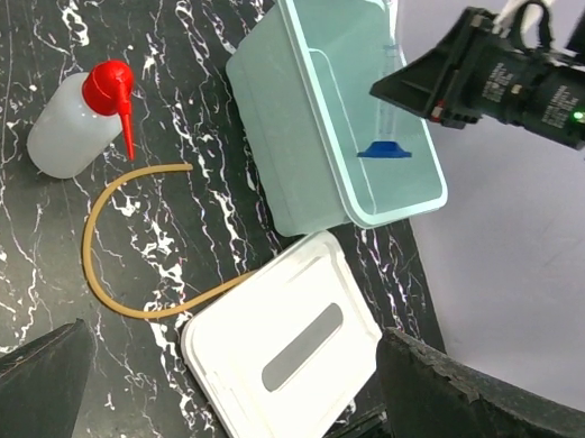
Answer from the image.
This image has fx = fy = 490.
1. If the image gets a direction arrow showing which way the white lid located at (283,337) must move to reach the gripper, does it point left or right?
left
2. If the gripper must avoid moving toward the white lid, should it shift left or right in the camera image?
left
